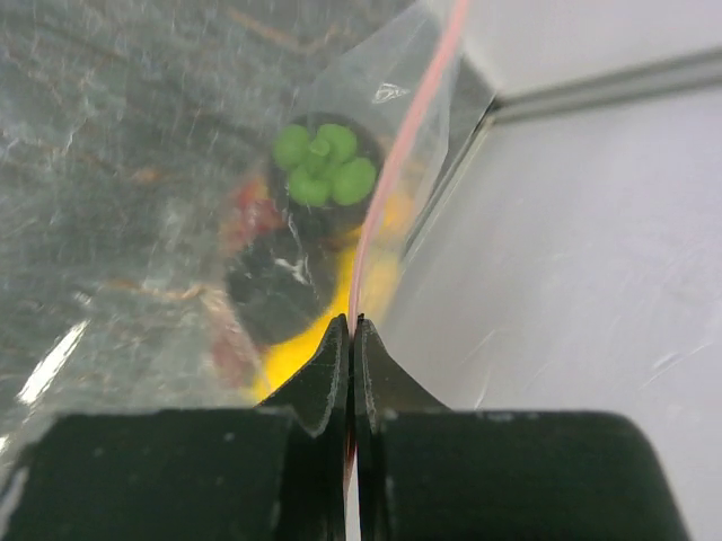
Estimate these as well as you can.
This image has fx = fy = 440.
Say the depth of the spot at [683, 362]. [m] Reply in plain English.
The distance from the camera to the spot at [683, 362] is 0.296 m.

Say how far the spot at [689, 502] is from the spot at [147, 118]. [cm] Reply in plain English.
The vector from the spot at [689, 502] to the spot at [147, 118] has a length of 48.0 cm.

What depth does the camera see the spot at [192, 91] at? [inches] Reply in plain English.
Along the camera's viewing axis, the spot at [192, 91] is 15.5 in out.

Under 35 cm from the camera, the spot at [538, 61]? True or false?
false

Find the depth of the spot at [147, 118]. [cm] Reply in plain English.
In this image, the depth of the spot at [147, 118] is roughly 38.0 cm.

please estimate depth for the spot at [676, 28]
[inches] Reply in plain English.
The spot at [676, 28] sits 15.4 in from the camera.

